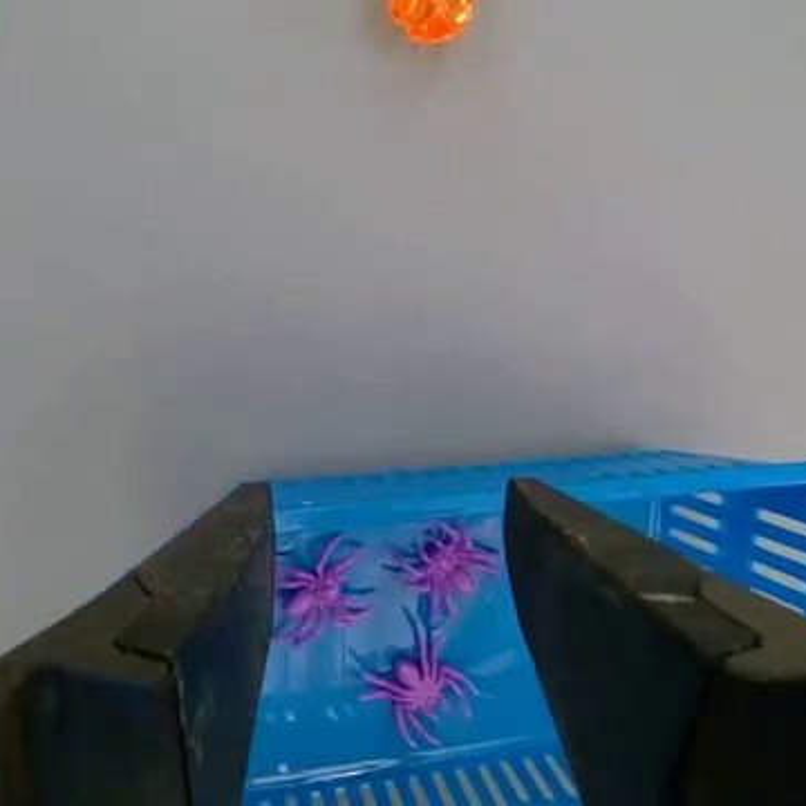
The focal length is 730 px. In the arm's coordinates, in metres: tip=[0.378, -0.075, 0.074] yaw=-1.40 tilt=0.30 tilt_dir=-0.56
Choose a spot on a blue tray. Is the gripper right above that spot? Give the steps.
Blue tray: pixel (769, 533)
Going straight down, the gripper lands at: (343, 482)
Offset right in the image ≈ 0.114 m
Offset up in the image ≈ -0.024 m
Image right, in the arm's axes = (cos(yaw), sin(yaw)) = (cos(-1.40), sin(-1.40)) = (0.170, -0.985)
Image up, in the arm's axes = (-sin(yaw), cos(yaw)) = (0.985, 0.170)
Move = offset right × image right + offset up × image up = 0.114 × (0.170, -0.985) + (-0.024) × (0.985, 0.170) = (-0.004, -0.116) m
New position = tip + move = (0.378, -0.075) + (-0.004, -0.116) = (0.374, -0.191) m
Length of the move = √((-0.004)² + (-0.116)²) = 0.116 m
Lined up (within 0.02 m)? 0.116 ≥ 0.02, so no
